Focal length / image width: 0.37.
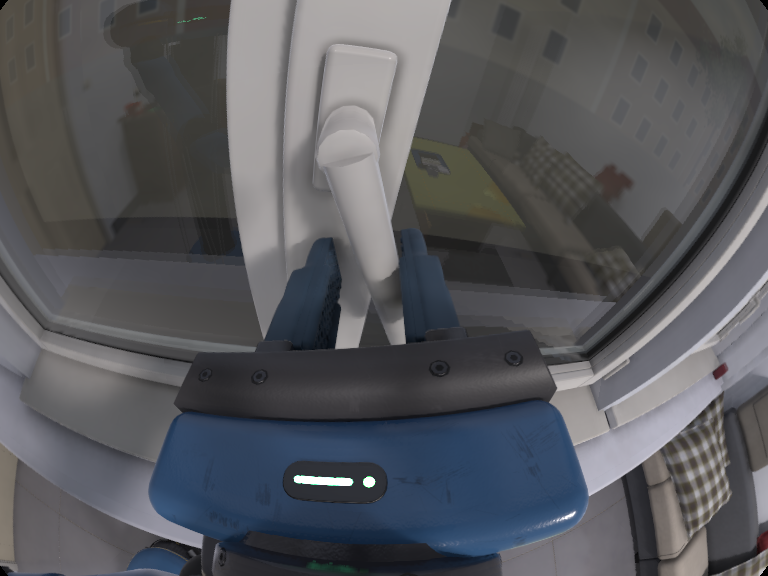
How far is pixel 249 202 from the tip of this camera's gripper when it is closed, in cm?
8.6

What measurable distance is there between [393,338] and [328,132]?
0.379 feet

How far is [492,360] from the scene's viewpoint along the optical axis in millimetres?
61

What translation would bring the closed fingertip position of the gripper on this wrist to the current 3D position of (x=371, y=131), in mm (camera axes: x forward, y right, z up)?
(-70, 4, 33)

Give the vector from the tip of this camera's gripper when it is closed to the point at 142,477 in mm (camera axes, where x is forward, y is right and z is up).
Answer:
(135, -410, -345)

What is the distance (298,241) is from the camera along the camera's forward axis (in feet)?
0.532

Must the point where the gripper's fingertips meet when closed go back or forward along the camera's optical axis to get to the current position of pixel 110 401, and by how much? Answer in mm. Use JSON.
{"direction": "forward", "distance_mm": 172}

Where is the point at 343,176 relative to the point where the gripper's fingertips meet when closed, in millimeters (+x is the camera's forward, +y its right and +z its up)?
(-71, -5, 17)

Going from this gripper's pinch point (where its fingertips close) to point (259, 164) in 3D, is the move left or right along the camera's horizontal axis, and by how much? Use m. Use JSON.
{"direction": "left", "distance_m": 0.064}

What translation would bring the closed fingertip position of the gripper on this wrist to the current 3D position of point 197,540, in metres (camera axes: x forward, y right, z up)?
(0.102, -0.288, -0.418)

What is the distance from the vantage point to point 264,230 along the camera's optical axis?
0.179 m

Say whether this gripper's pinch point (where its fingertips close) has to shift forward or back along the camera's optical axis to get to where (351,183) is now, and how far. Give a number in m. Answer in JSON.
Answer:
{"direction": "back", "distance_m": 0.069}

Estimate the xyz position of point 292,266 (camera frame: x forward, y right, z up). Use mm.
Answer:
(177, -59, 14)

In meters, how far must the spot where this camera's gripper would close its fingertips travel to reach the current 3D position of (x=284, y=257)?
0.080

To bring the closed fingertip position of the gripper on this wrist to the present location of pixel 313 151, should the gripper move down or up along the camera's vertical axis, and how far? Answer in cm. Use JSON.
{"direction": "up", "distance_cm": 4.7}

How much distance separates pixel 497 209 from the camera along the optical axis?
85.35 inches

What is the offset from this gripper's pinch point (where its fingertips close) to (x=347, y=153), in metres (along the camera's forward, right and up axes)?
(-0.071, -0.004, 0.024)

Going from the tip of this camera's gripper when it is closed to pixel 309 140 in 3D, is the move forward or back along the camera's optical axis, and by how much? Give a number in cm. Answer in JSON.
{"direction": "back", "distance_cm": 3.5}
